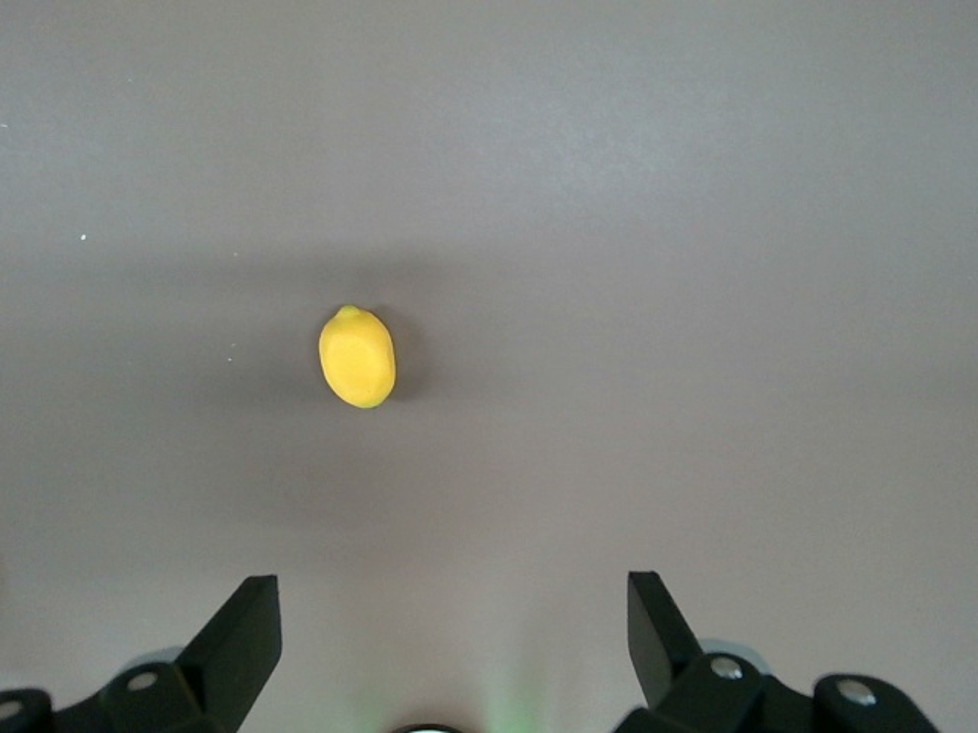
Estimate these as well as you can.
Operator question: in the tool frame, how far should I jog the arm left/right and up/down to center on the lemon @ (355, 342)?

left 10.0 cm, up 4.3 cm

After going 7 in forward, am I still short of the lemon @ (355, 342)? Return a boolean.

true

